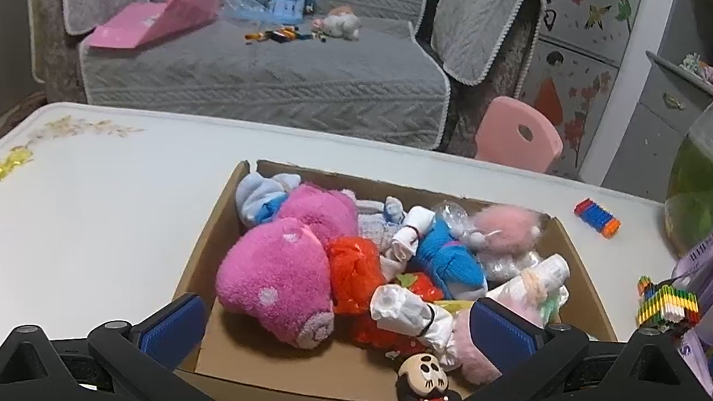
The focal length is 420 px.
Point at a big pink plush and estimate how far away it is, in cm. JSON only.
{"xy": [273, 278], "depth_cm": 25.2}
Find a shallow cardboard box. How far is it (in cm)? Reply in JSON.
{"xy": [251, 372], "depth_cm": 26.0}
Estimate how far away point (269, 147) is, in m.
0.514
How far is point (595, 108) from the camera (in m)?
1.357
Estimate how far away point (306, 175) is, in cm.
39.0
